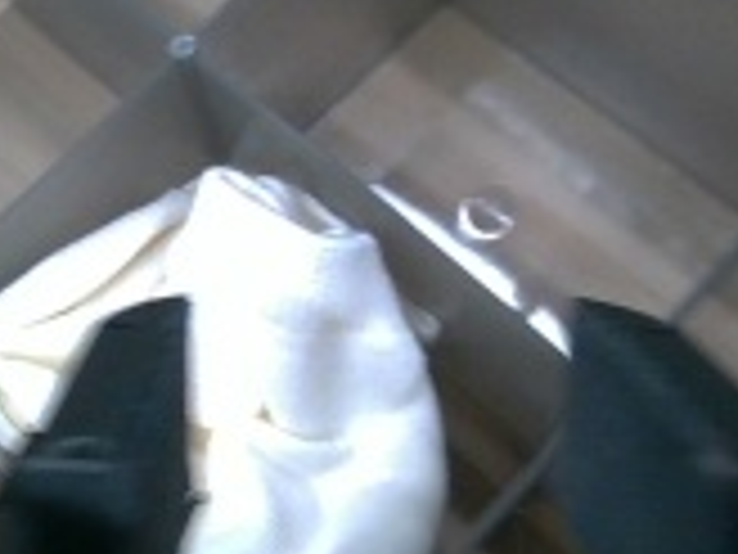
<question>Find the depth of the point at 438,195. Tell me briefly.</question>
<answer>Looks like 0.185 meters.</answer>
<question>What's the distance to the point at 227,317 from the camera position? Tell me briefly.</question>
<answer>0.126 meters.</answer>
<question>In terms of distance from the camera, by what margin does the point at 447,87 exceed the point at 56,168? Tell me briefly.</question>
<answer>0.061 meters.</answer>
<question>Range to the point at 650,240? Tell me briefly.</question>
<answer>I'd say 0.181 meters.</answer>
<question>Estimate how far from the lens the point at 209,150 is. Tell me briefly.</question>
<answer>The point at 209,150 sits about 0.155 meters away.</answer>
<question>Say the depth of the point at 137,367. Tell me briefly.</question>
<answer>Approximately 0.083 meters.</answer>
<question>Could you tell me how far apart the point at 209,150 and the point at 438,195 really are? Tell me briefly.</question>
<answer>I get 0.048 meters.</answer>
